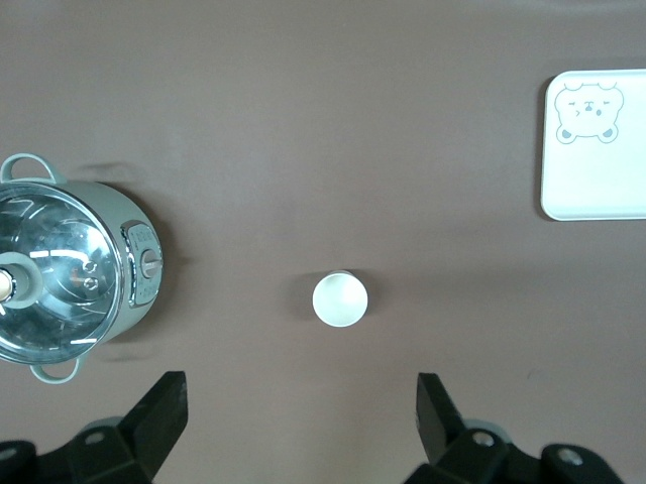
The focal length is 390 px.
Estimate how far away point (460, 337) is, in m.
0.64
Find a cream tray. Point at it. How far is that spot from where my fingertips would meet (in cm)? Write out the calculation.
Where the fingertips would meet: at (301, 394), depth ≈ 16.4 cm
Cream tray: at (595, 171), depth ≈ 59.7 cm
Ahead = object depth − fingertip depth = 59.7 − 16.4 = 43.3 cm
Right of the fingertips ≈ 42.4 cm
Down from the fingertips ≈ -17.7 cm
Distance = √(ahead² + right² + down²) = √(43.3² + 42.4² + (-17.7)²) = 63.1 cm
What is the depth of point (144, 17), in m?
0.59
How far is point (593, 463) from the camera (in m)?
0.09
